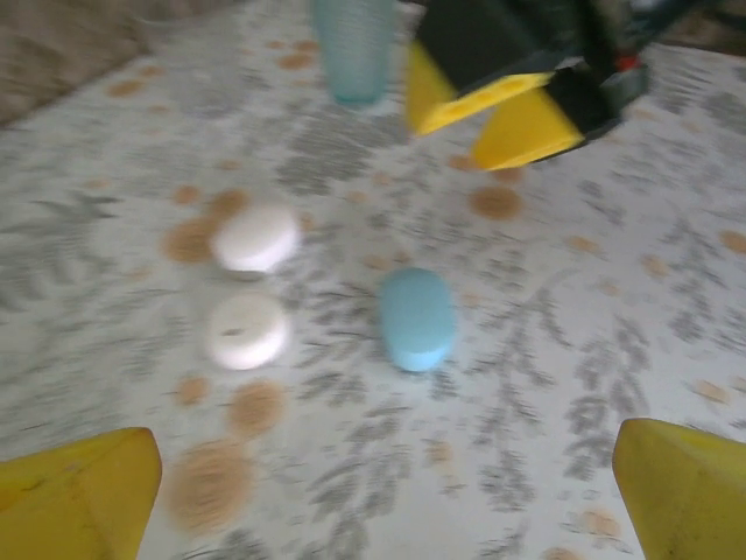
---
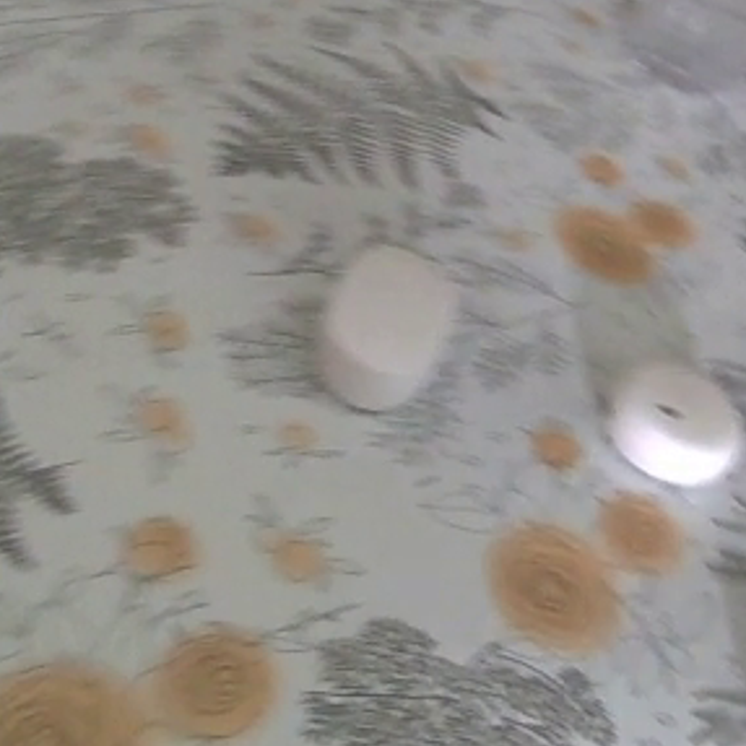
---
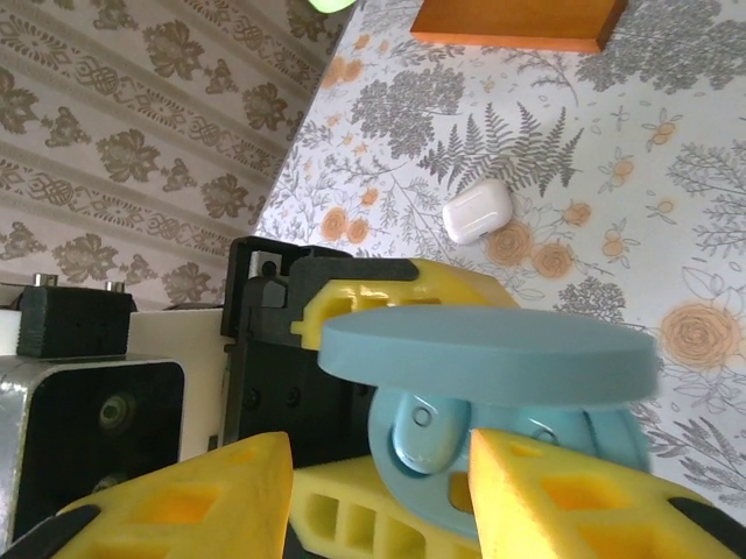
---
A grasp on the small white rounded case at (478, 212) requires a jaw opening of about 43 mm.
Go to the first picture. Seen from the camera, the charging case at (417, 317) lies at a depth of 241 mm.
